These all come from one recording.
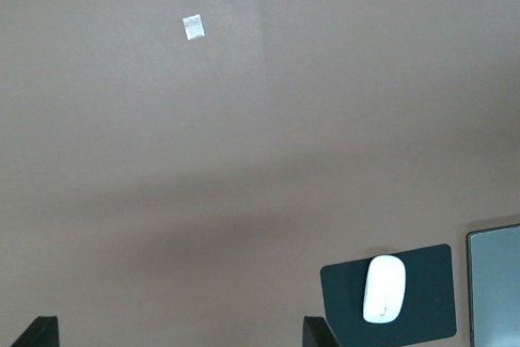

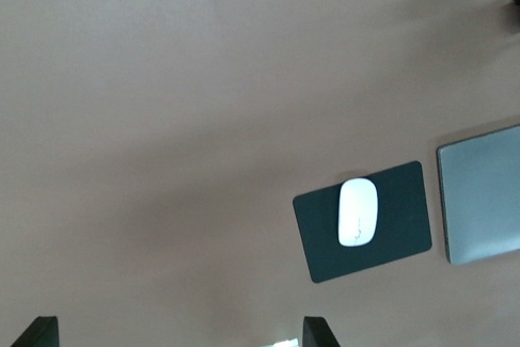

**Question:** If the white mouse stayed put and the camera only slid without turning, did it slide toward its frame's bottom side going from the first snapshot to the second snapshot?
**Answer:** Yes

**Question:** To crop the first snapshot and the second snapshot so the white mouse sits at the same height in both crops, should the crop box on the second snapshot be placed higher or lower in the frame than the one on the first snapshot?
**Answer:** Higher

